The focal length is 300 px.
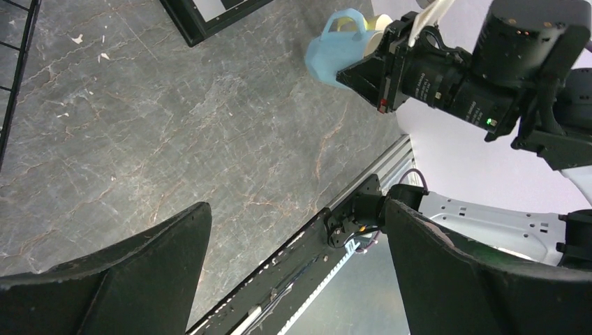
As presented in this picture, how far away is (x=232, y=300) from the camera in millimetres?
426

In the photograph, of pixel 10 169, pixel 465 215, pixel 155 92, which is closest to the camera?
pixel 10 169

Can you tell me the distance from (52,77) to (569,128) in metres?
0.464

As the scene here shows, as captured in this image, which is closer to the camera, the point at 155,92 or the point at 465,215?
the point at 155,92

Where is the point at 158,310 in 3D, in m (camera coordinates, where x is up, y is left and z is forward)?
(-0.044, 0.044, 0.092)

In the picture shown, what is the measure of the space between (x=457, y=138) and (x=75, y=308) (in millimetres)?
817

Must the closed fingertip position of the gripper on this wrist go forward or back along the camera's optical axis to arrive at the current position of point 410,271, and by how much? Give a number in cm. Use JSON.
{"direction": "back", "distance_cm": 3.6}

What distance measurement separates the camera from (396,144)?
776 mm

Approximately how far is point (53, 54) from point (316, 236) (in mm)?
444

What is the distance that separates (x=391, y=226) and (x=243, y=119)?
340 millimetres

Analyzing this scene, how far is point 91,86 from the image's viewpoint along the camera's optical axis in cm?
30.4

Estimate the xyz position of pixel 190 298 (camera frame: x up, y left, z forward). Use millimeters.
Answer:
(-52, 44, 120)

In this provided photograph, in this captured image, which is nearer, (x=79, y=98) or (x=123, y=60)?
(x=79, y=98)

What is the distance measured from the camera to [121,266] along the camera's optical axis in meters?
0.074

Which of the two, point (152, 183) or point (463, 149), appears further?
point (463, 149)

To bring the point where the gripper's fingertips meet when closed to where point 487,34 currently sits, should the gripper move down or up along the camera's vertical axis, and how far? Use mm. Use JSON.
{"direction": "up", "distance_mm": 126}

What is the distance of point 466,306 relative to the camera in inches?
2.99

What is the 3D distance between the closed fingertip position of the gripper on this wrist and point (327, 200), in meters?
0.435

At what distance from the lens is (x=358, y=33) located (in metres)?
0.388

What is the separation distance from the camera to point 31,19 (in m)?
0.253

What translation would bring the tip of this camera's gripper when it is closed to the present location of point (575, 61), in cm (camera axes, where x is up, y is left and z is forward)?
(10.0, -21.1, 7.8)

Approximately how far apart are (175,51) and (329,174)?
0.337 meters

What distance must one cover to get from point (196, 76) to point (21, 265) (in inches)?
10.37

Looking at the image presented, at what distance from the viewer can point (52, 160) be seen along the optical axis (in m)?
0.282

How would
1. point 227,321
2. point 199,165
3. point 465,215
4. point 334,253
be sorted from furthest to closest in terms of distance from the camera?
1. point 334,253
2. point 465,215
3. point 227,321
4. point 199,165

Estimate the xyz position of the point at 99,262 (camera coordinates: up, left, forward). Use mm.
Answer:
(-24, 51, 76)

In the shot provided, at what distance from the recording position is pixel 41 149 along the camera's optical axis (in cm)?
27.7
